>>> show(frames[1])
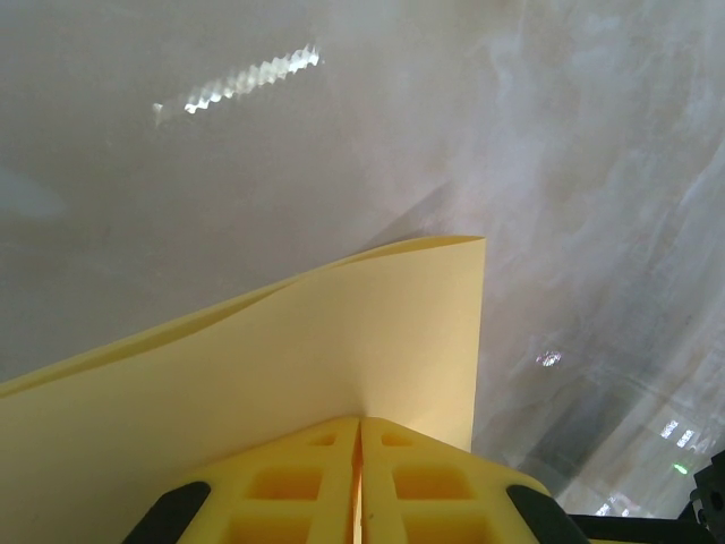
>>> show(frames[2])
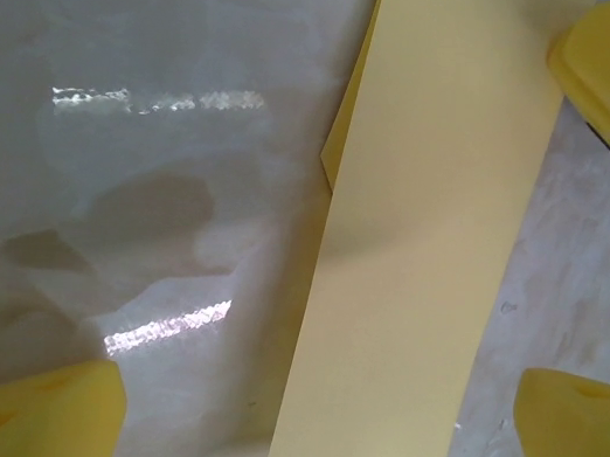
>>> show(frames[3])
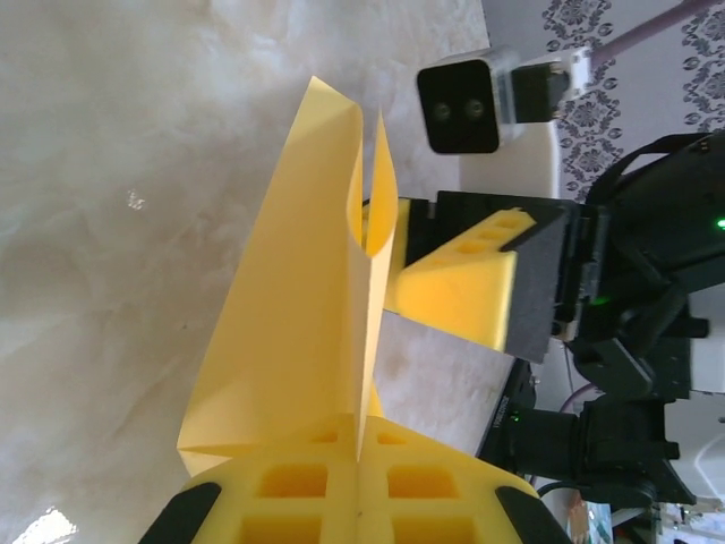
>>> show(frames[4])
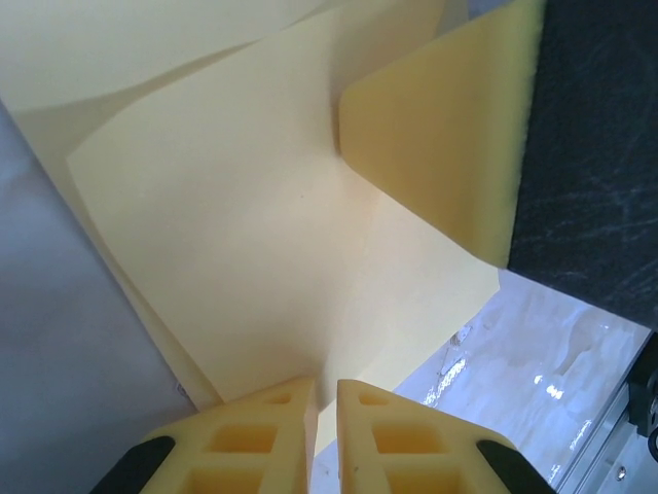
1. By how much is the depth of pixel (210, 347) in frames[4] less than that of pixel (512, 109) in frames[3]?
0.11 meters
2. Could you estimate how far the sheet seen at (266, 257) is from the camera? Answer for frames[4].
approximately 0.08 meters
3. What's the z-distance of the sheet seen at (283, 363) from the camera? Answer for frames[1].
approximately 0.08 meters
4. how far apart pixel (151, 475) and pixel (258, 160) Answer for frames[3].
approximately 0.13 meters
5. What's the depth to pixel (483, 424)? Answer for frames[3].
approximately 0.41 meters
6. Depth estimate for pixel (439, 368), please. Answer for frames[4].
approximately 0.12 meters
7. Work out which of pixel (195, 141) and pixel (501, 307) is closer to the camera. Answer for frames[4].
pixel (195, 141)
